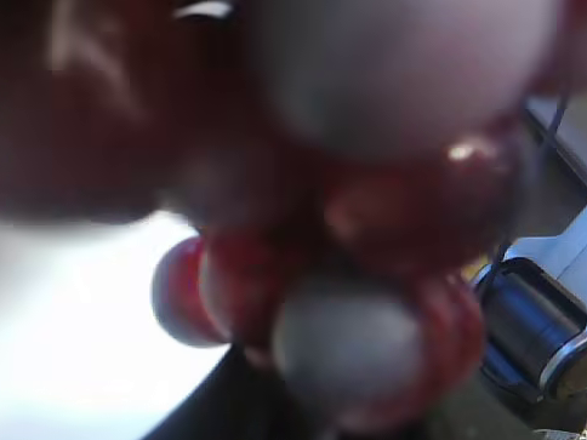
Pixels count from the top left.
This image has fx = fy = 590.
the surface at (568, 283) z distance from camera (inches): 16
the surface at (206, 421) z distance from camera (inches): 3
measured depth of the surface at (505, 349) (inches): 16
